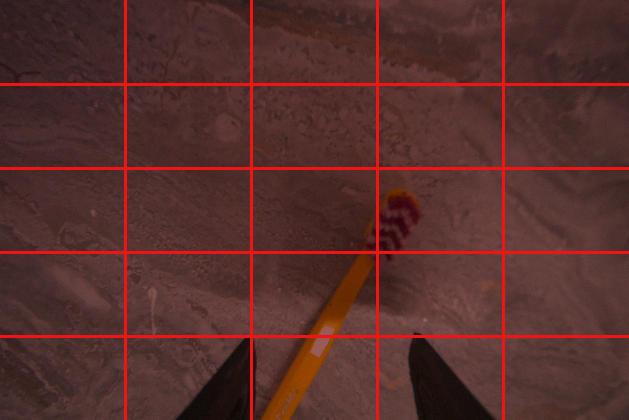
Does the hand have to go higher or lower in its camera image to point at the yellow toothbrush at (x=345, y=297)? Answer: up
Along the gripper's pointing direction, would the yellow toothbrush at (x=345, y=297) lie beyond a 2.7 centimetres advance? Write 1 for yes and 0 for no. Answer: 0
